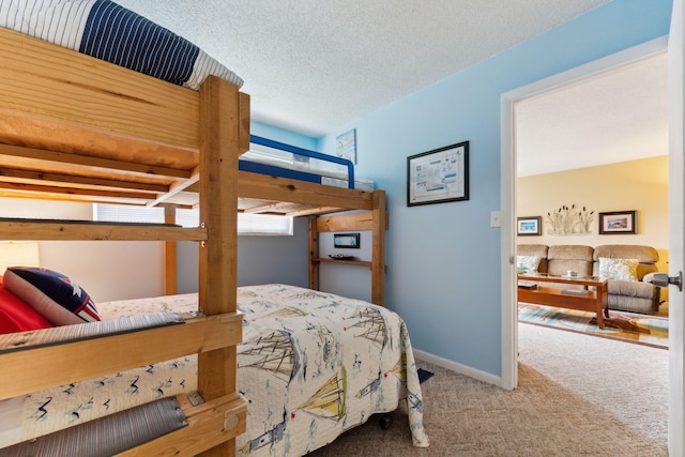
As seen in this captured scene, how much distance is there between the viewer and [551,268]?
524 centimetres

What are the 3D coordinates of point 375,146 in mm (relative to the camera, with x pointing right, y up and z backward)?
(339, 856, -3078)

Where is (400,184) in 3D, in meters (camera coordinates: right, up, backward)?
(0.56, 0.42, -2.83)

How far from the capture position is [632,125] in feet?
11.1

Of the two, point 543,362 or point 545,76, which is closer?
point 545,76

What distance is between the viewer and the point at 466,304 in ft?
7.61

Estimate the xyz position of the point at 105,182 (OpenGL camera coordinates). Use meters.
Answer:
(-1.15, 0.22, -1.44)

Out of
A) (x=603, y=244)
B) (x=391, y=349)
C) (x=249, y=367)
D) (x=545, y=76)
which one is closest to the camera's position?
(x=249, y=367)

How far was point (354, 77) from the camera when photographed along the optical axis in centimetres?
243

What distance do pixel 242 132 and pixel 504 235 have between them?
1958 millimetres

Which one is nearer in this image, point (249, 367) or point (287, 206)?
point (249, 367)

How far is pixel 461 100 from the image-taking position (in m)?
2.38

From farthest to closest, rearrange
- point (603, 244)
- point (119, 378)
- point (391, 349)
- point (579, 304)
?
point (603, 244), point (579, 304), point (391, 349), point (119, 378)

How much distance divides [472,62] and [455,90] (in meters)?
0.22

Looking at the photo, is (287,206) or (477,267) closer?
(477,267)

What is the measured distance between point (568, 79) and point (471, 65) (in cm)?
70

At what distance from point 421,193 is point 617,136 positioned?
3122mm

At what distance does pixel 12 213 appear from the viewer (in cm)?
202

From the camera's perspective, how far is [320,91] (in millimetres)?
2648

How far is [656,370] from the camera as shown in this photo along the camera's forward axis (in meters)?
2.35

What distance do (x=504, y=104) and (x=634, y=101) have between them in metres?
1.72

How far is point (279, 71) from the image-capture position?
7.63 feet

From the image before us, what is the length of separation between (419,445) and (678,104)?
180 centimetres
